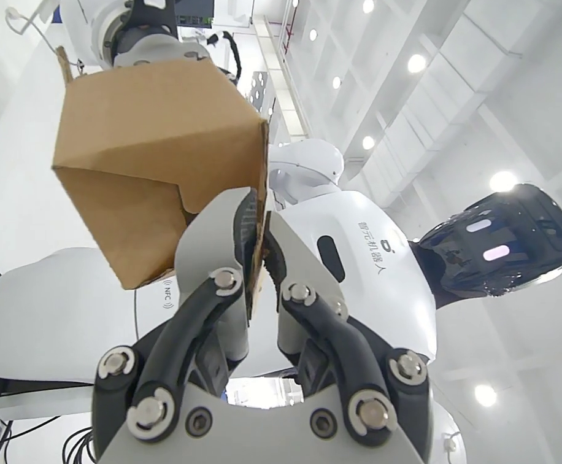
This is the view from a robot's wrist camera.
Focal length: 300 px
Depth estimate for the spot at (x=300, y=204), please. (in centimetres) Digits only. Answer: 47.8
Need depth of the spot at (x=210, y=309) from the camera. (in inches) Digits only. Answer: 3.3
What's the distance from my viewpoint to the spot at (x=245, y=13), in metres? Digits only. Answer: 7.222
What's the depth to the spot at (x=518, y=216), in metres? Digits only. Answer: 0.473
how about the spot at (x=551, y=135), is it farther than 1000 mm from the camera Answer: Yep
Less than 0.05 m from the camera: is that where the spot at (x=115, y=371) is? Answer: Nope
